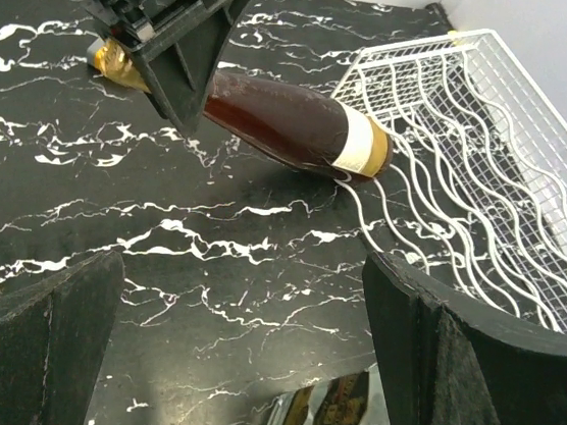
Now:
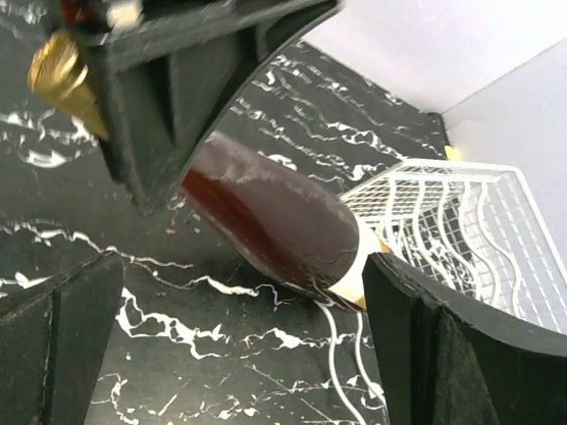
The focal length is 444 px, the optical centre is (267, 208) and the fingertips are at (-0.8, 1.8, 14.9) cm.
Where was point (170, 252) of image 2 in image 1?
[215, 196]
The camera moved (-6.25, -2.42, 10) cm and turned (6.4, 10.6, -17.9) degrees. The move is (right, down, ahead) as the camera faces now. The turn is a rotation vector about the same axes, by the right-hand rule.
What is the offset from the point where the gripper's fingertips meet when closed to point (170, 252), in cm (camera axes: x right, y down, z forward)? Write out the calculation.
Match in image 1: (215, 196)
Lens distortion: small
Without the rotation = (215, 196) rotated by (-6.4, -10.6, 17.9) degrees = (129, 216)
Shift in x = 129 - 170 = -41 px
Pixels from centre = 129 - 267 = -138 px
Depth = (focal length * move right - pixels from centre * move ahead) / shift = (444 * (-6.25) - (-138) * 10) / (-41) = (-2775 - (-1380)) / (-41) = -1395 / (-41) = 34.0 cm
Right of the camera = (x - centre x) * depth / focal length = (170 - 267) * 34.0 / 444 = -7.4 cm
Down from the camera = (y - centre y) * depth / focal length = (252 - 208) * 34.0 / 444 = 3.4 cm
From the fingertips = (right, down, depth) - fingertips = (-7.4, 3.4, 34.0) - (-0.8, 1.8, 14.9) = (-6.6, 1.6, 19.1) cm
Would closing now pinch that exact spot? no
